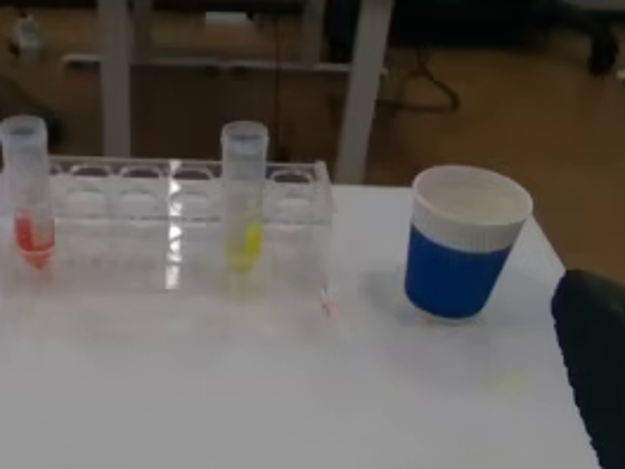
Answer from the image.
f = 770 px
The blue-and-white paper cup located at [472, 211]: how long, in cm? 10.4cm
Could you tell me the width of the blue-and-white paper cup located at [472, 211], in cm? 6.6cm
